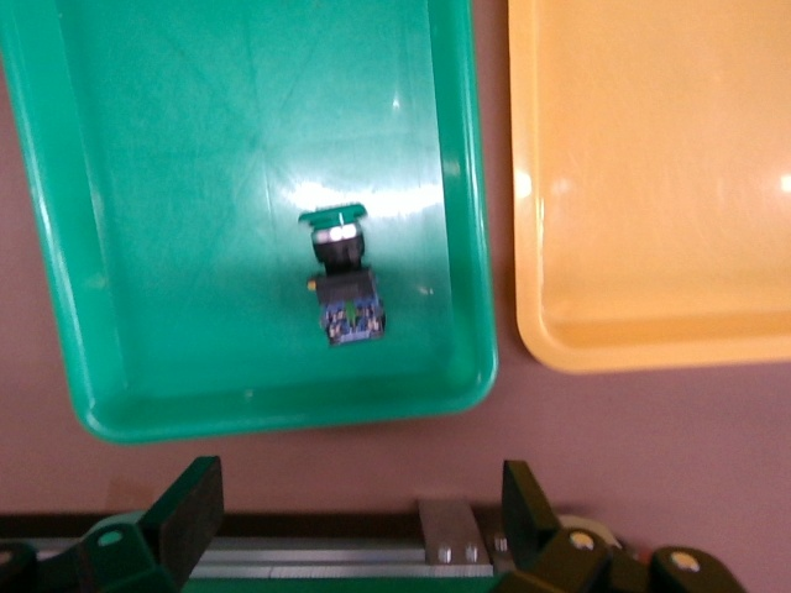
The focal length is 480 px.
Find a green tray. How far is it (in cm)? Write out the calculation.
Pixel: (186, 124)
Edges: (39, 223), (482, 190)
Apparent span = sqrt((482 - 39)**2 + (223 - 190)**2) = 444 px
True span ~ 24.7 cm
Depth = focal length * true span / apparent span = 480 * 24.7 / 444 = 26.7 cm
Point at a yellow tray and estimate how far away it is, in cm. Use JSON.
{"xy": [651, 105], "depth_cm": 28.7}
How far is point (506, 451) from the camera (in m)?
0.315
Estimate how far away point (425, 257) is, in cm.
29.6
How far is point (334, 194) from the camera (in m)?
0.290
